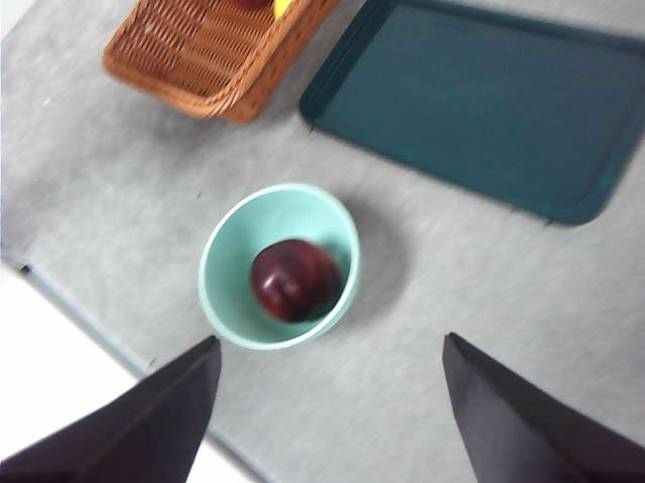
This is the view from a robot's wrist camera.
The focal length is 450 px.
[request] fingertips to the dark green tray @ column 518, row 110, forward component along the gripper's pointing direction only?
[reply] About 10.2 in.
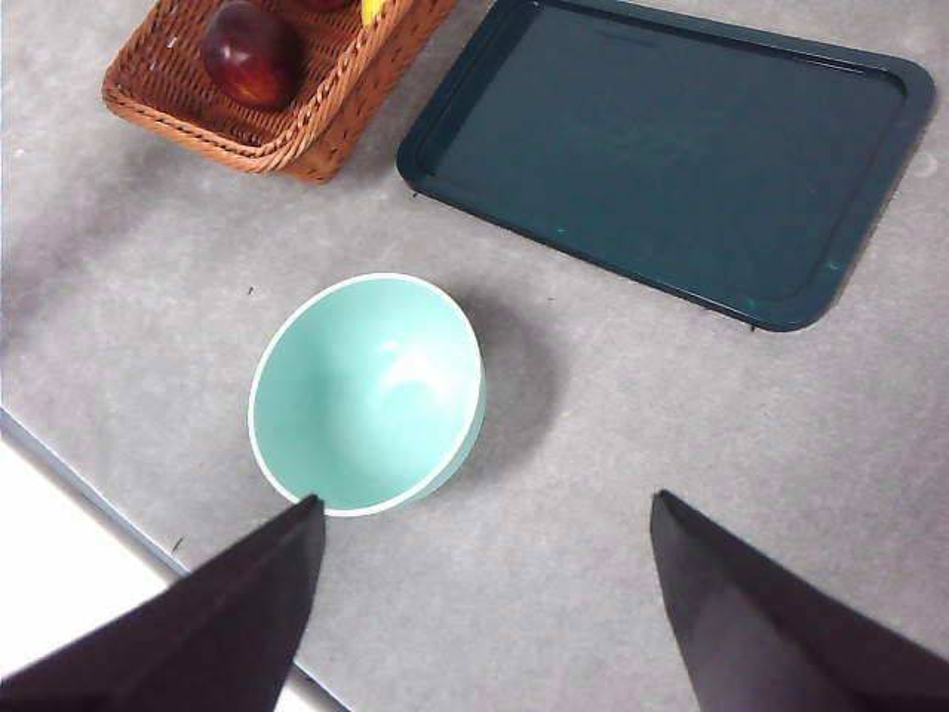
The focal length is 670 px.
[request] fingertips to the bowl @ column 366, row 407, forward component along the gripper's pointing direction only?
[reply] About 9.2 in.
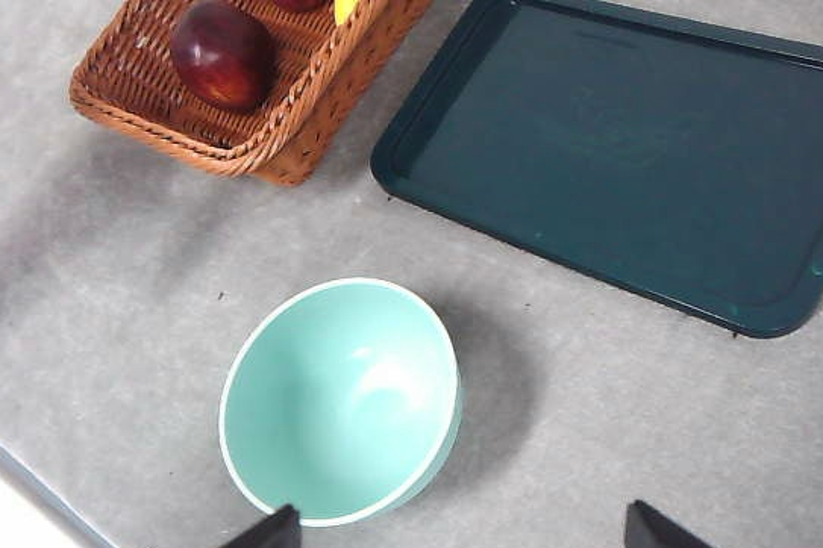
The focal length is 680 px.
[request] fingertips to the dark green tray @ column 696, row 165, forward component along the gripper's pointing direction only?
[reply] About 10.6 in.
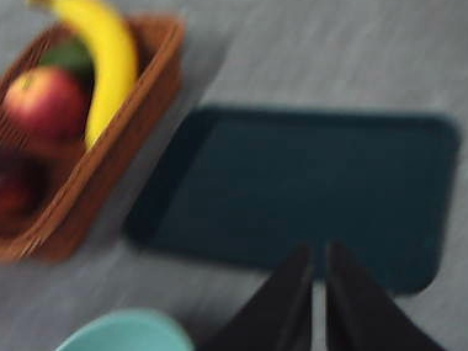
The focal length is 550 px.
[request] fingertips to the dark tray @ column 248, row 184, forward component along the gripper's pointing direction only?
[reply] About 12.6 in.
